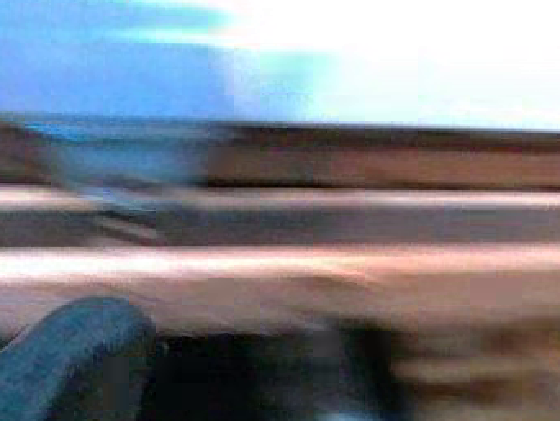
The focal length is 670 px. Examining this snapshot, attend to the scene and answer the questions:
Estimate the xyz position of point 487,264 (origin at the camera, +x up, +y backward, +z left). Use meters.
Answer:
(-0.013, -0.157, -0.050)

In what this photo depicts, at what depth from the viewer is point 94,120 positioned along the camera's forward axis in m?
0.19

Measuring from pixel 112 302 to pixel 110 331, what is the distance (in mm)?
10

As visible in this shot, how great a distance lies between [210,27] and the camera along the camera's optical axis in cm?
18.9

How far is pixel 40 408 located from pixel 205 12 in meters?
0.14

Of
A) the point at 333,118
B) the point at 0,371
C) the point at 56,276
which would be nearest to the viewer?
the point at 0,371

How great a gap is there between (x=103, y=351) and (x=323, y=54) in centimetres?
13.7

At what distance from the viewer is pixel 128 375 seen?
0.297 feet

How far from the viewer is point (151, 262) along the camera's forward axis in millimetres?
147

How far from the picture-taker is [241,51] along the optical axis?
192 mm

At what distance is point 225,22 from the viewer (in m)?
0.19

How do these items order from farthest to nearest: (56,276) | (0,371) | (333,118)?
(333,118), (56,276), (0,371)

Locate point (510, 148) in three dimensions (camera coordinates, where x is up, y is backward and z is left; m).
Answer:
(0.020, -0.219, -0.077)

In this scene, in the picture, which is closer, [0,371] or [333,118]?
[0,371]

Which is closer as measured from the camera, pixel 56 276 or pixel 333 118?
pixel 56 276

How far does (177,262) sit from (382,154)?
91 mm

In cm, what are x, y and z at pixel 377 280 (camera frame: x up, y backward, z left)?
(-1.7, -15.3, -2.3)

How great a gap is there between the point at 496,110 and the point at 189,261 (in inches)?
4.63

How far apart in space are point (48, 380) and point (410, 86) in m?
0.16

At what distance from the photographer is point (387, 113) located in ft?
0.67

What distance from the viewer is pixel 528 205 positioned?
0.18m

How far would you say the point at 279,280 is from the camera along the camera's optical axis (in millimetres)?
149
